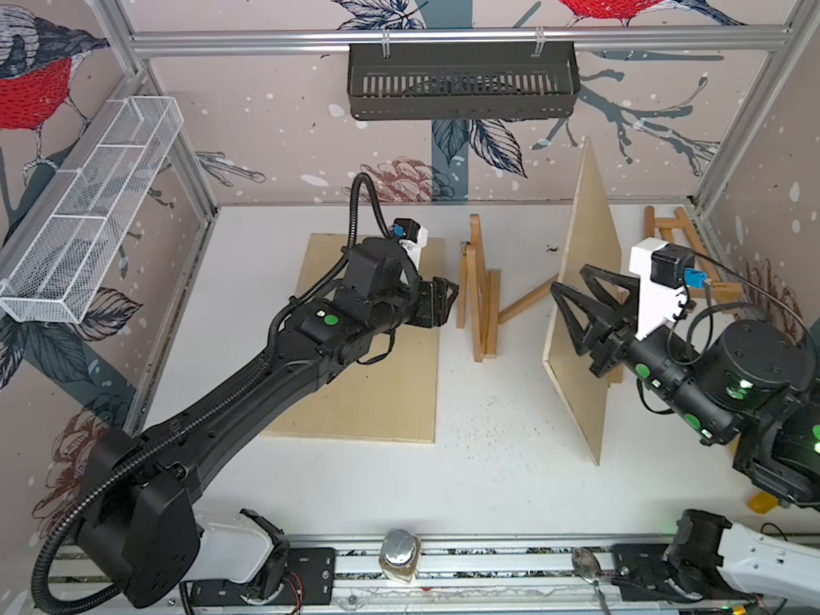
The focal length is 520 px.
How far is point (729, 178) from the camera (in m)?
1.173
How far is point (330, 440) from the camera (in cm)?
87.6
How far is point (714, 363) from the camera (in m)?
0.421
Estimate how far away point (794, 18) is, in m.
0.912
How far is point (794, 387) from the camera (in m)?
0.389
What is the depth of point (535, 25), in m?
0.939
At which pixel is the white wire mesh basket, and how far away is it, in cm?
(55, 278), 71.1 cm
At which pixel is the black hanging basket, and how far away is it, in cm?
(512, 80), 95.4 cm
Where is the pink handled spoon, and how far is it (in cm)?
(583, 560), 77.3 cm
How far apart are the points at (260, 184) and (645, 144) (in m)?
0.890
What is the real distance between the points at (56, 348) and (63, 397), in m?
0.082
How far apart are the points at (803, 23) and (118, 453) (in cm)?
117.0
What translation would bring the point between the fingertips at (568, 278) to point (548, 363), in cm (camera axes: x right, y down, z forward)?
-1.1, 10.5, 5.0
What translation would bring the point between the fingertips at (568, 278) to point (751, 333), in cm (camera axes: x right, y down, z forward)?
10.5, 3.6, -15.9
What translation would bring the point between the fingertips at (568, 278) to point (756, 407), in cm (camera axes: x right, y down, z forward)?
11.5, 9.7, -15.0
